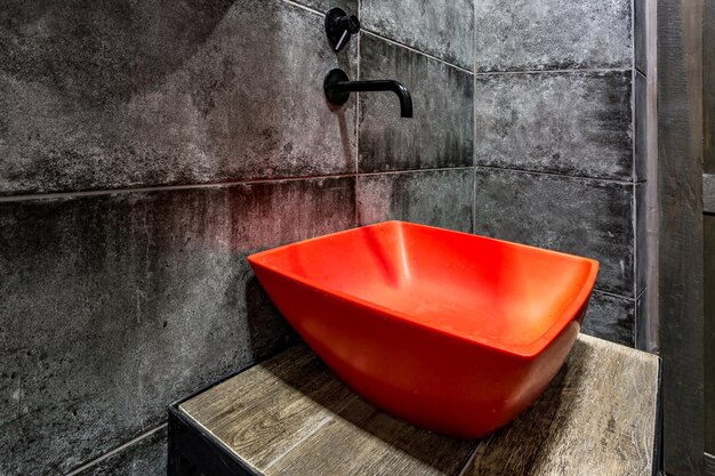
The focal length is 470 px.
From where the picture was taken, point (46, 253) is about fifty-four centimetres away.
From where the picture was taken, the sink rim is about fifty-one centimetres away.
From where the picture was taken, point (51, 163) is about fifty-four centimetres away.
From where the picture was taken, point (24, 275) is about fifty-three centimetres away.
From where the picture was taken, point (256, 61) is about seventy-two centimetres away.
From point (24, 275) to the sink rim at (406, 320) it is forty-three centimetres.
